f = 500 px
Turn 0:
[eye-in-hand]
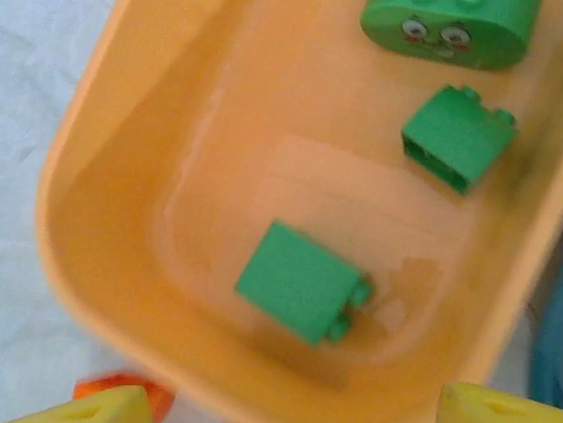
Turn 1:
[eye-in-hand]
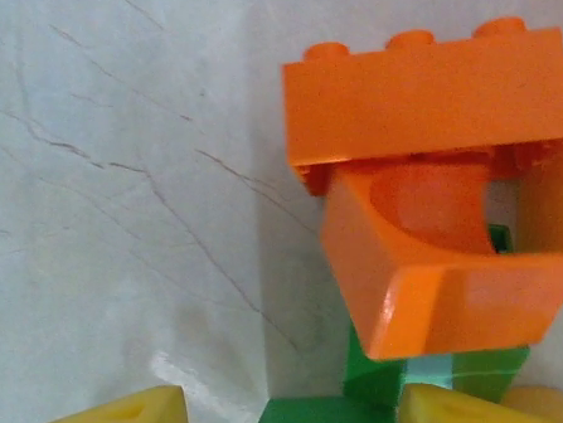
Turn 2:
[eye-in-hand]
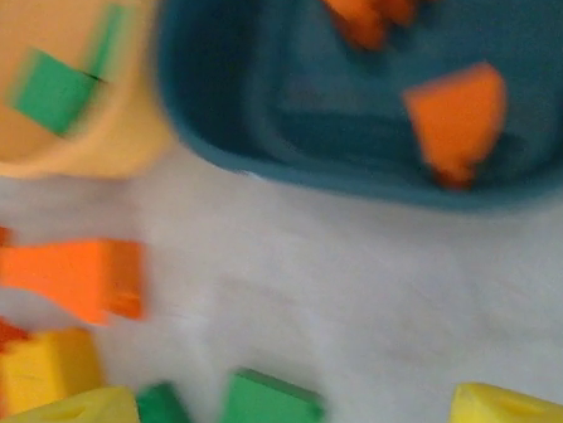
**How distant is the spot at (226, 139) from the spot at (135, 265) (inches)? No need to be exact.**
3 in.

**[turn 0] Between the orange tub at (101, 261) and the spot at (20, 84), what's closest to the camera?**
The orange tub at (101, 261).

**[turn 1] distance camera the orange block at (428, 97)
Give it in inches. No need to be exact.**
3 in.

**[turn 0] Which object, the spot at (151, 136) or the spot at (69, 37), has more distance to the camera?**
The spot at (69, 37).

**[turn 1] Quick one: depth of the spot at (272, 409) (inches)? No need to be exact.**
5 in.

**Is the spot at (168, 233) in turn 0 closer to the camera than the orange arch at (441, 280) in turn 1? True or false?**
False.

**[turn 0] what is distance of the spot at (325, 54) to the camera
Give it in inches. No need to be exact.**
9 in.

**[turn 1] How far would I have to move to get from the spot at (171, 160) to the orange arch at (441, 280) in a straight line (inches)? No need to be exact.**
3 in.

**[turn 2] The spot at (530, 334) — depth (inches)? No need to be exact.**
7 in.

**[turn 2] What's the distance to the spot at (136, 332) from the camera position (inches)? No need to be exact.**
10 in.

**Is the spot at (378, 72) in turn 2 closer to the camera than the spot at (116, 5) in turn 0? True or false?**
False.

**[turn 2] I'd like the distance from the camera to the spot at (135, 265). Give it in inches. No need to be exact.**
9 in.

